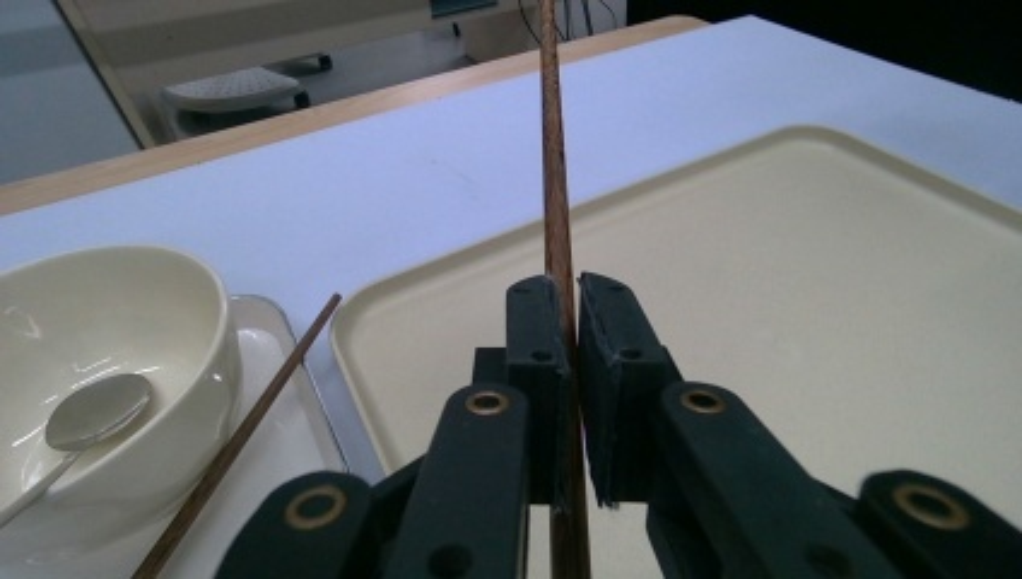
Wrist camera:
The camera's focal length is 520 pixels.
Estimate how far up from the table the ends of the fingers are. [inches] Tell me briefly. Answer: The tool tip's height over the table is 4.6 inches.
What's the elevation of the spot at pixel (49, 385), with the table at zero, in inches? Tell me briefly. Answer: The spot at pixel (49, 385) is 1.1 inches above the table.
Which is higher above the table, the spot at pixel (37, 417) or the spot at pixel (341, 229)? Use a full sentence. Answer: Of the spot at pixel (37, 417) and the spot at pixel (341, 229), the spot at pixel (37, 417) is higher.
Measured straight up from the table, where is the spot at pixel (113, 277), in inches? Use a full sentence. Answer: Measured up from the table, the spot at pixel (113, 277) is at 2.3 inches.
